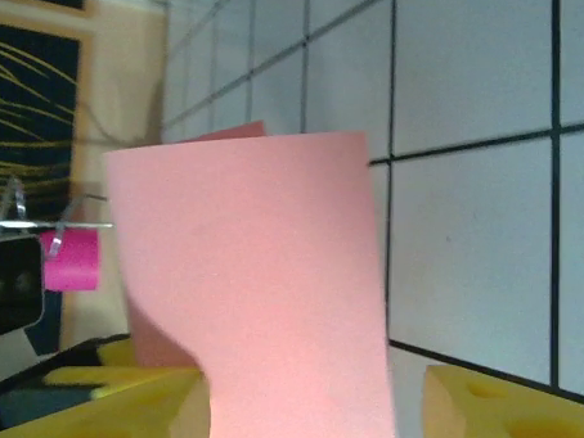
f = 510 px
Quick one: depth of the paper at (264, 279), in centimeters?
20.2 centimeters
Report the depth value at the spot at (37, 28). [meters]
0.720 meters
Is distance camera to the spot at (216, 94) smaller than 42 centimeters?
nope
